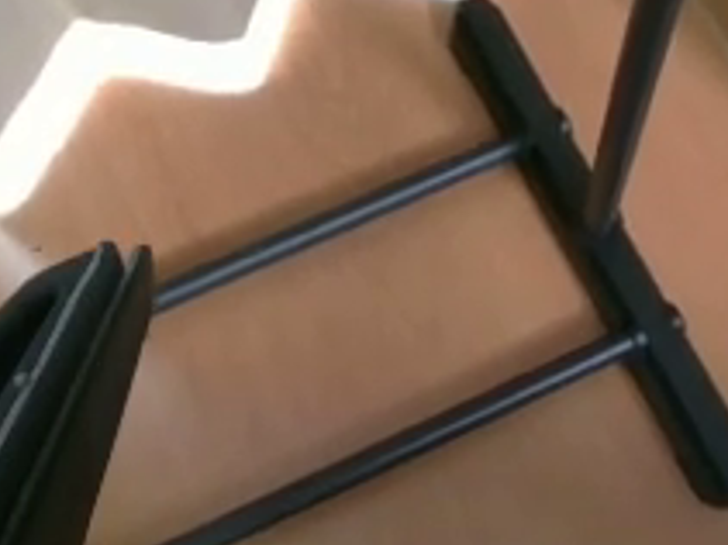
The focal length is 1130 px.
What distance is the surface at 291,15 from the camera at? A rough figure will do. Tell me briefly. Roughly 88 cm from the viewpoint.
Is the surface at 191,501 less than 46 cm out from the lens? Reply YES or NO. NO
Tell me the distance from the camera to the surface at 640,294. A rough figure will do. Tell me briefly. 73 cm.
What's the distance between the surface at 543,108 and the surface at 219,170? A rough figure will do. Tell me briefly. ~24 cm
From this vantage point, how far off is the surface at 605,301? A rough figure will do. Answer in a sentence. It's roughly 75 cm from the lens.
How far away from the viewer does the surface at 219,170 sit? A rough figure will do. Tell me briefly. Estimated at 83 cm.
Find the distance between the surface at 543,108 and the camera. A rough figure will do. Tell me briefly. 79 cm from the camera.
